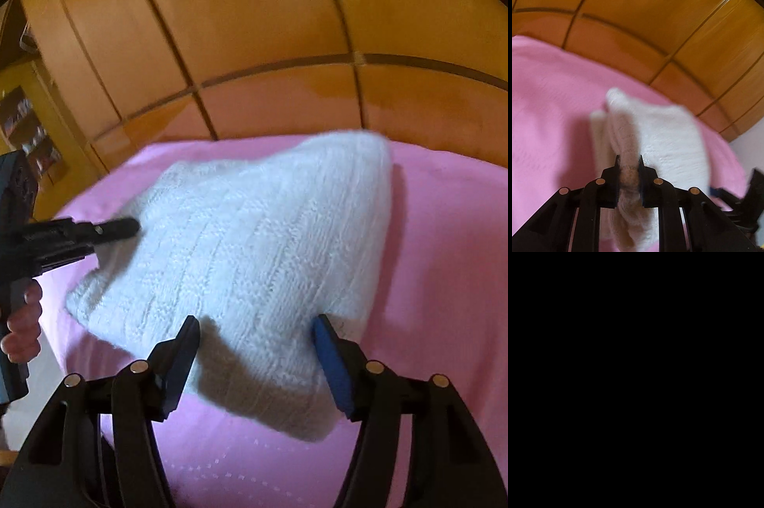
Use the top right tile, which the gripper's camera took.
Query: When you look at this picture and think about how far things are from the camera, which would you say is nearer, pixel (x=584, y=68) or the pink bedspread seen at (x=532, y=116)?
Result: Going with the pink bedspread seen at (x=532, y=116).
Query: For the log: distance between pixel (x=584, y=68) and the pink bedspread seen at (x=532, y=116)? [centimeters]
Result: Straight line: 22.5 cm.
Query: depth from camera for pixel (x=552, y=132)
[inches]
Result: About 5.9 in from the camera.
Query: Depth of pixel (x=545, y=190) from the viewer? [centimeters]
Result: About 10.2 cm.
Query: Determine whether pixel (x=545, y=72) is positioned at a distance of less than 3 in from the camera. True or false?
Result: false
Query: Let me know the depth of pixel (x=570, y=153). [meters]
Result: 0.153 m or so.
